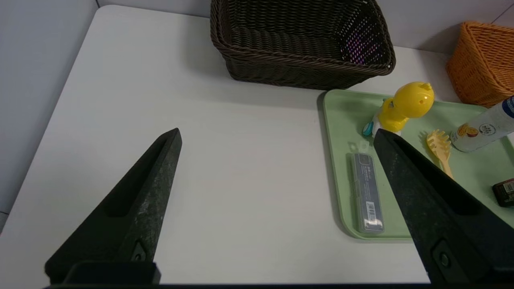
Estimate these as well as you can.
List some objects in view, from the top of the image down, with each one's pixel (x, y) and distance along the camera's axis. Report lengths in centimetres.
1. dark brown wicker basket: [321, 44], 53.9 cm
2. orange wicker basket: [480, 69], 50.7 cm
3. yellow toy figurine: [413, 100], 37.4 cm
4. green tray: [346, 112], 47.8 cm
5. white bottle: [496, 122], 41.5 cm
6. yellow plastic fork: [439, 143], 46.3 cm
7. small black box: [503, 192], 43.1 cm
8. gray rectangular box: [370, 220], 36.9 cm

